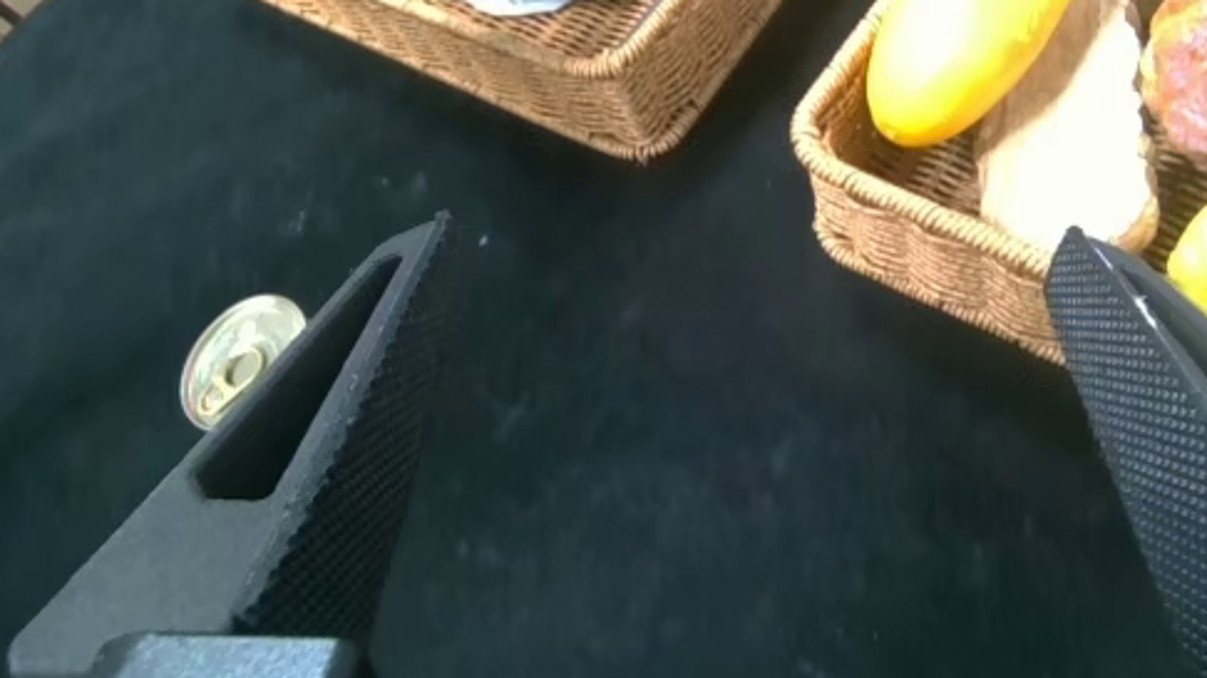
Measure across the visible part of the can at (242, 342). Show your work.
Physical size: about 6.4 cm
Edges: (182, 403), (286, 299)
Size in the image = sqrt((286 - 182)^2 + (403 - 299)^2) = 147 px
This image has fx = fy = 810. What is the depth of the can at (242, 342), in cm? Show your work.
Depth = focal length * physical size / size in the image = 810 * 6.4 / 147 = 35.3 cm
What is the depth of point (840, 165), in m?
0.289
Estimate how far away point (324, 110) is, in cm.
48.5
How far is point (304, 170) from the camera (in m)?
0.463
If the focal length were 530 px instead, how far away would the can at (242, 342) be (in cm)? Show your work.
Depth = focal length * physical size / size in the image = 530 * 6.4 / 147 = 23.1 cm
